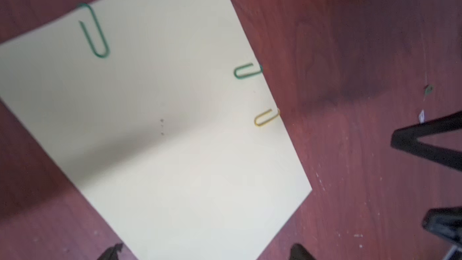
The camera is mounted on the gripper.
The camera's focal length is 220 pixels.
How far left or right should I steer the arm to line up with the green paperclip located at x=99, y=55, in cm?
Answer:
Should be 6.1 centimetres to the left.
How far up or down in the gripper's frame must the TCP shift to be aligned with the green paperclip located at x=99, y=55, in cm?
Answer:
It's 6.4 centimetres up in the gripper's frame.
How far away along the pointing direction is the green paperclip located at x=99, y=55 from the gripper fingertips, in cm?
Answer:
6.9 centimetres.
